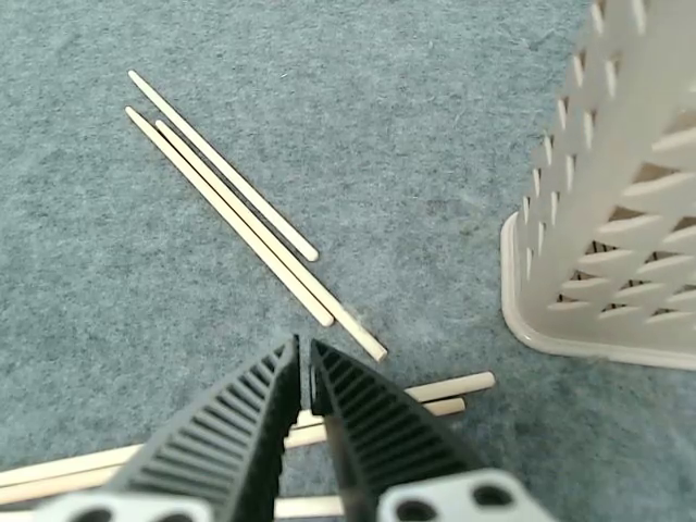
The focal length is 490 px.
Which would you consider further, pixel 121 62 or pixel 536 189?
pixel 121 62

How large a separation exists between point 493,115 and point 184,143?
16.2 cm

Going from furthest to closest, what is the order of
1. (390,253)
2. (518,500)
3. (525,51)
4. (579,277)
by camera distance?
(525,51), (390,253), (579,277), (518,500)

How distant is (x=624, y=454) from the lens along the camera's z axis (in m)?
0.165

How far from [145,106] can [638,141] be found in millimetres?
253

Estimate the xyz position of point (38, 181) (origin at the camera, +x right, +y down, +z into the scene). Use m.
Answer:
(-0.155, -0.041, 0.249)

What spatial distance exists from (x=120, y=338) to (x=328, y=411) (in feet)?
0.412

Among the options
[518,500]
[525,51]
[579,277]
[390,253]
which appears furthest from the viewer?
[525,51]

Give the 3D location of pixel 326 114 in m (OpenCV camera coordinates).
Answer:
(-0.011, -0.080, 0.265)

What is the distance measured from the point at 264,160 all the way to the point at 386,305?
0.102 m

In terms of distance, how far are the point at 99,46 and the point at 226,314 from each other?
0.225 metres

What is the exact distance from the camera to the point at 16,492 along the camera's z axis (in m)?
0.167

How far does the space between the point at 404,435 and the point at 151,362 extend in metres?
0.133

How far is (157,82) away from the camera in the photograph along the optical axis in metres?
0.291

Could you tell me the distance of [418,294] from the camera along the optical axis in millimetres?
202

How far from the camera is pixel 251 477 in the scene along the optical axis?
0.082 m

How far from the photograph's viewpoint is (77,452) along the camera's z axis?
0.174m

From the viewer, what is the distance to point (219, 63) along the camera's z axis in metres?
0.298

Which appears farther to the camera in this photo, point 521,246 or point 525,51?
point 525,51

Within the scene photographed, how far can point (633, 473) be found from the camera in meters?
0.161

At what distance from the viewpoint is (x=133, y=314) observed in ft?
0.665

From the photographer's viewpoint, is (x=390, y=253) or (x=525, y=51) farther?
(x=525, y=51)

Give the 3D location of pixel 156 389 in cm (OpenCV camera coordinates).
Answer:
(-7.2, 4.8, 18.5)
